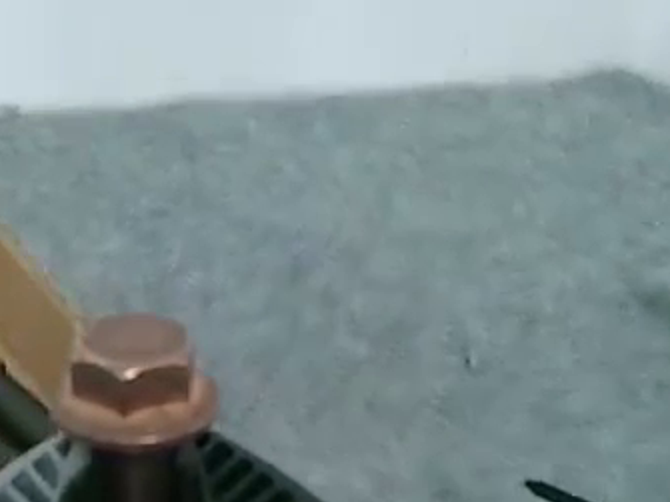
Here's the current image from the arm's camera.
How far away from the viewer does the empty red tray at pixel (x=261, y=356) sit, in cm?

I can't see the empty red tray here.

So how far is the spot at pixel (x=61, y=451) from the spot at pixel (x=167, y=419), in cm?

~1.5 cm

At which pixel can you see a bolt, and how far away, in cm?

(x=131, y=389), 10.3 cm

